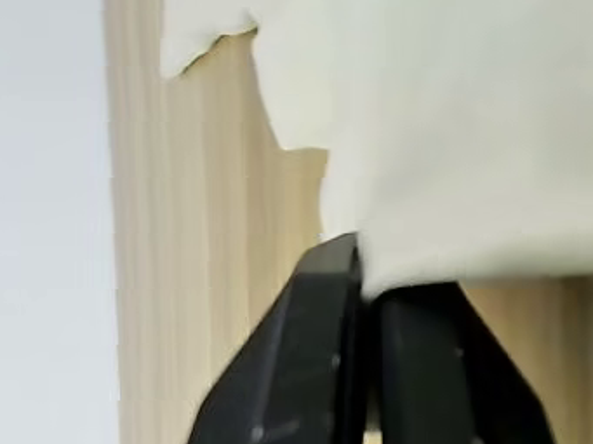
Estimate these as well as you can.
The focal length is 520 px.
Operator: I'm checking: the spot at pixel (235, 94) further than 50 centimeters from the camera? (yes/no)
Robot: No
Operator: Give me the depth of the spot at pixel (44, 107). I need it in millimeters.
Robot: 581 millimeters
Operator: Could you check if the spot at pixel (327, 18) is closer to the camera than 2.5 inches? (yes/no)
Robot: No
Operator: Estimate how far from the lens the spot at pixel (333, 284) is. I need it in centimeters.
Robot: 7.2 centimeters
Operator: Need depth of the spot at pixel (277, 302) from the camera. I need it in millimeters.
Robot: 71 millimeters
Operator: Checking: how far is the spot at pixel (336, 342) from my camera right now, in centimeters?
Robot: 6.4 centimeters
